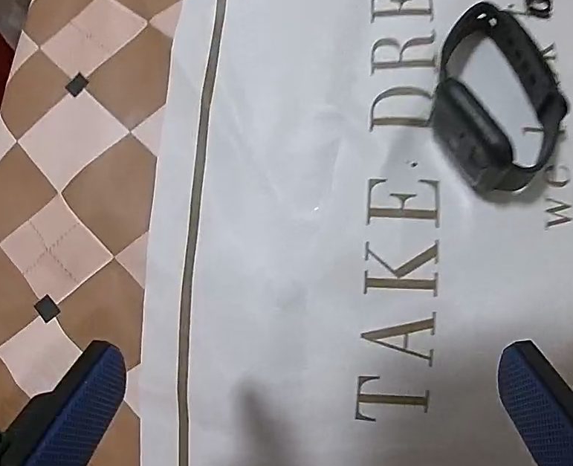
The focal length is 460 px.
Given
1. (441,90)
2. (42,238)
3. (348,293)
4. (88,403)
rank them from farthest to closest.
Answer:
(42,238) → (348,293) → (441,90) → (88,403)

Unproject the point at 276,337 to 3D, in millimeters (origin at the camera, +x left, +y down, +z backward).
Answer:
(4, 42, -180)

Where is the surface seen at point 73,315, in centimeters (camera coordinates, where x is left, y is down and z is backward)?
(10.5, 4.1, -20.5)

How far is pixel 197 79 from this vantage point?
0.203 metres

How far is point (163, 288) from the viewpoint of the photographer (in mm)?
195

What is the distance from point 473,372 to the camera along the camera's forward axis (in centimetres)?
15.9

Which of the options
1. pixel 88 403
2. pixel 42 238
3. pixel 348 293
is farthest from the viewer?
pixel 42 238

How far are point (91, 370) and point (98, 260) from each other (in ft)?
0.382

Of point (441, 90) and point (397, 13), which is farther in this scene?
point (397, 13)

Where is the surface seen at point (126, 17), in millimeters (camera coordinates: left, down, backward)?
(89, -117, -220)

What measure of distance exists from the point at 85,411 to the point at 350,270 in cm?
11.3

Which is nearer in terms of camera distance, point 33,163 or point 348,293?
point 348,293

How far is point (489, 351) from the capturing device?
15.9cm

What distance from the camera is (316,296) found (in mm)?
178

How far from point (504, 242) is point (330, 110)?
0.089m

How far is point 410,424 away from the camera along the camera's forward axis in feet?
0.535

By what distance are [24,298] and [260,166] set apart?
148 mm

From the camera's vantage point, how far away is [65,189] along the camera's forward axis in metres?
0.215

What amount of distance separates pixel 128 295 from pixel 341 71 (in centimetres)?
13.7

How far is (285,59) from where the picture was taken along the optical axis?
193 mm

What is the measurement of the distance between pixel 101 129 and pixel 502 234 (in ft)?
0.631

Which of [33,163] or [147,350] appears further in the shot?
[33,163]

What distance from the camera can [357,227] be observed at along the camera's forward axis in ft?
0.580
